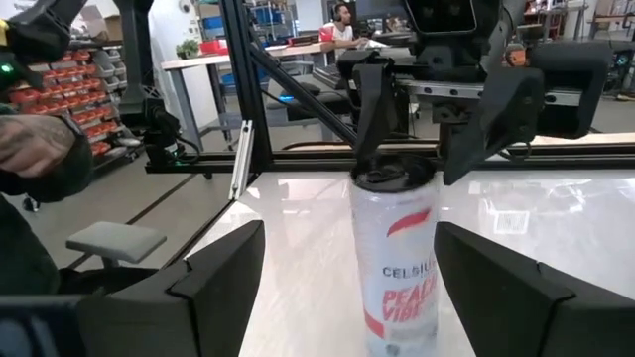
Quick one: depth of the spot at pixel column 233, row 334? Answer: Approx. 8.2 centimeters
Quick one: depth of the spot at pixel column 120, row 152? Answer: Approx. 322.0 centimeters
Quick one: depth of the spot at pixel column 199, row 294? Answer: Approx. 6.3 centimeters
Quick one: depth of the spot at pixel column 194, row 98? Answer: Approx. 301.0 centimeters
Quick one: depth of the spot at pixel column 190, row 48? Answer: Approx. 257.0 centimeters
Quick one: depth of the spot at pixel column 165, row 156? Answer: Approx. 68.9 centimeters
